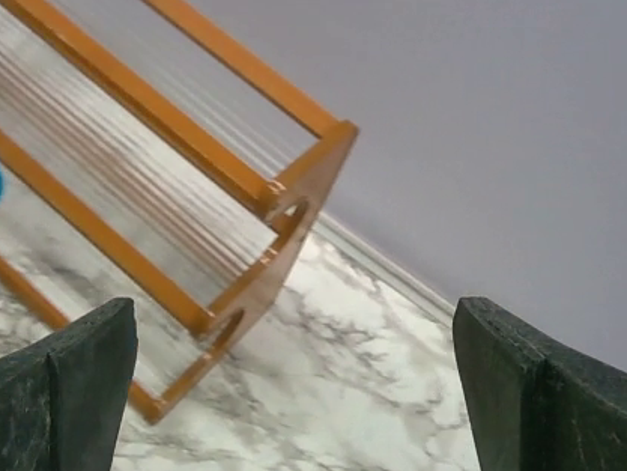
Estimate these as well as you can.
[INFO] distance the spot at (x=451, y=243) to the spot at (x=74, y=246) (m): 0.428
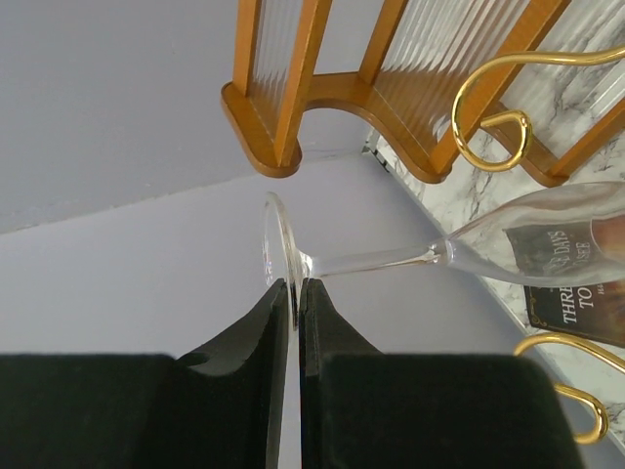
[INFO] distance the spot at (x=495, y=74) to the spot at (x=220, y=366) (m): 0.279
